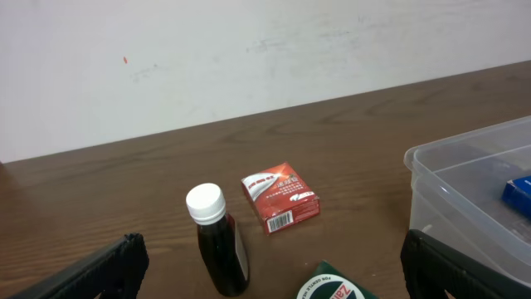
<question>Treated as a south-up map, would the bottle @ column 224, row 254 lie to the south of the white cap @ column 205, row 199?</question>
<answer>No</answer>
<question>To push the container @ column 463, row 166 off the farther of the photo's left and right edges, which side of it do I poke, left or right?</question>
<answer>Right</answer>
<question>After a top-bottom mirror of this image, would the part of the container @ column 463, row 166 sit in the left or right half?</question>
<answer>Right</answer>
